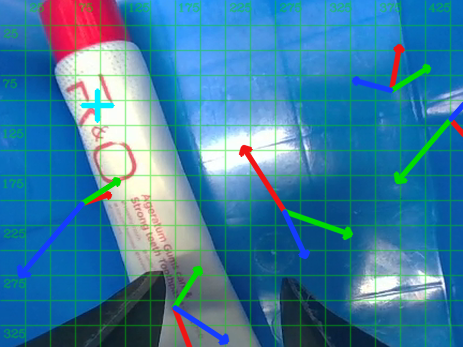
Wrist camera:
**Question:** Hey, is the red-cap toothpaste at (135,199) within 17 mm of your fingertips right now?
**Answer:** No

